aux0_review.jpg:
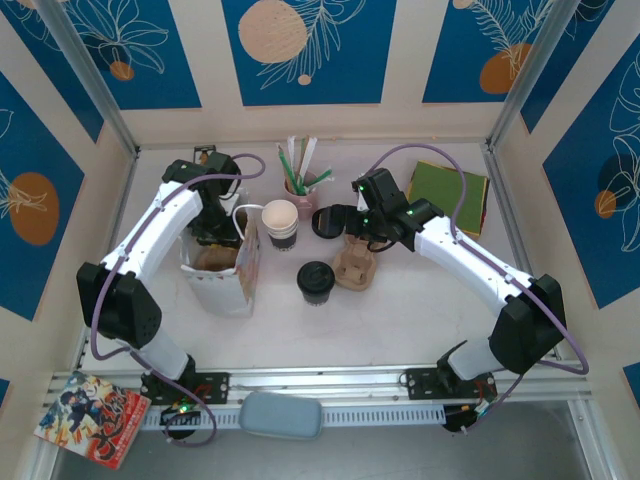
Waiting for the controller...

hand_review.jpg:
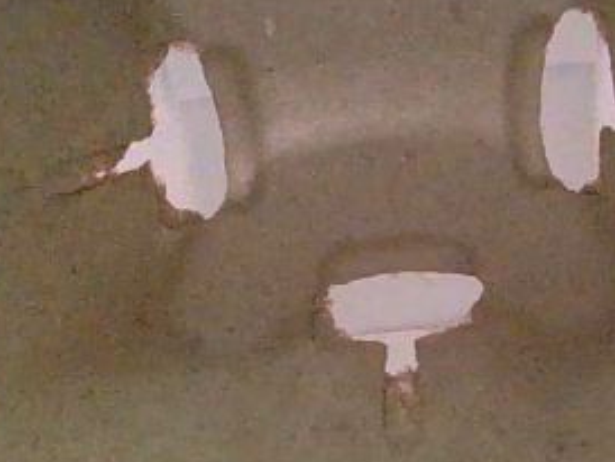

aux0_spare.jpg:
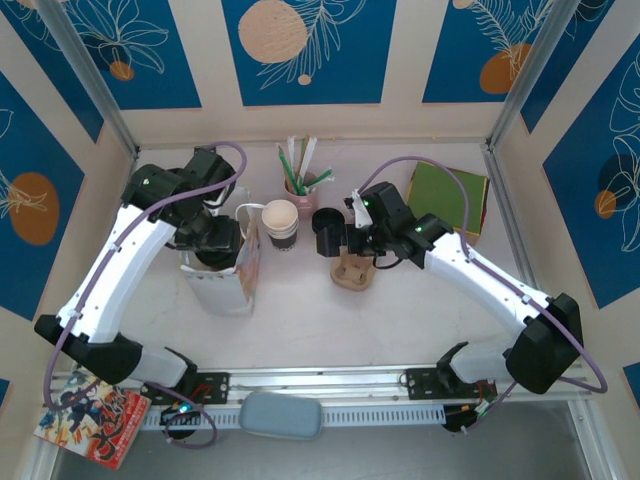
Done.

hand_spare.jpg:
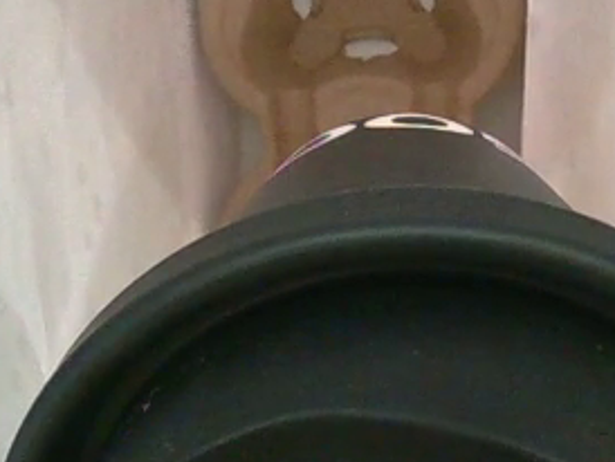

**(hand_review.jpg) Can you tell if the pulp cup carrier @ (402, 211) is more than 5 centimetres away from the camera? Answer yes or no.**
yes

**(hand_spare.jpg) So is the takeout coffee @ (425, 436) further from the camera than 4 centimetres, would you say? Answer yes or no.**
yes

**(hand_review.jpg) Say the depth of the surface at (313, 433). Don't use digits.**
ten centimetres

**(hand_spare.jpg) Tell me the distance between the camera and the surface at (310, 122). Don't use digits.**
thirty-one centimetres

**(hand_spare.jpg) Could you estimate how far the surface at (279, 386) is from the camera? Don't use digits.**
seven centimetres

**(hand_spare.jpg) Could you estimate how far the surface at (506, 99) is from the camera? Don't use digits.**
thirty centimetres

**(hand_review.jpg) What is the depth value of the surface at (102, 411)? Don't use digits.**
ten centimetres

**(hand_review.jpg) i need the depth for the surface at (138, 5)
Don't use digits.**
eleven centimetres

